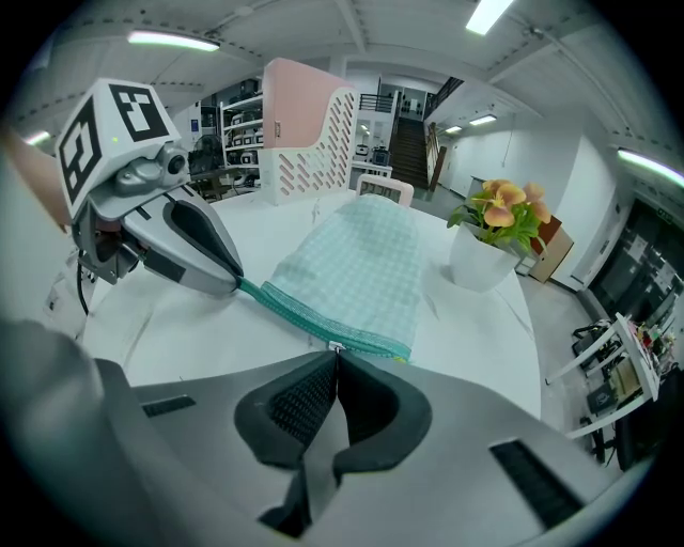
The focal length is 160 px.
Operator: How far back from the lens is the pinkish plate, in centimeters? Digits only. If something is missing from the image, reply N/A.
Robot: N/A
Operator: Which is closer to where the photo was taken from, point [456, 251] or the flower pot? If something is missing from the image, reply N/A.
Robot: flower pot
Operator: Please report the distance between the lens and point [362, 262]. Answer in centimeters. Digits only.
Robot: 15.8
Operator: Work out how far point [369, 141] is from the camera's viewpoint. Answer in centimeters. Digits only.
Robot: 354.8
